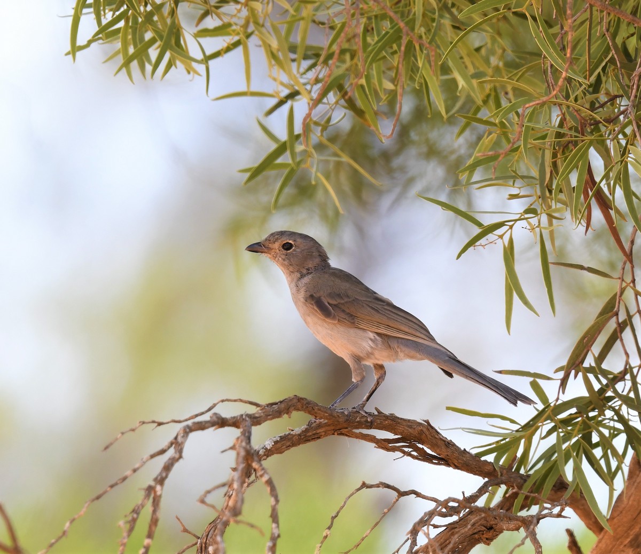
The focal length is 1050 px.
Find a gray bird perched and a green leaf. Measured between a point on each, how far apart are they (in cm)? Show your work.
Gray bird perched: pixel (360, 317), depth ~ 60.5 cm
Green leaf: pixel (509, 291), depth ~ 49.3 cm
Difference across the image ~ 6.7 cm
Depth difference = 60.5 - 49.3 = 11.2 cm
Distance = sqrt(difference across the image**2 + depth difference**2) = sqrt(6.7**2 + 11.2**2) = 13.1 cm
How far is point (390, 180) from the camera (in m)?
0.834
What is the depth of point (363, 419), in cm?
48.9
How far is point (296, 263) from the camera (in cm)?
67.5
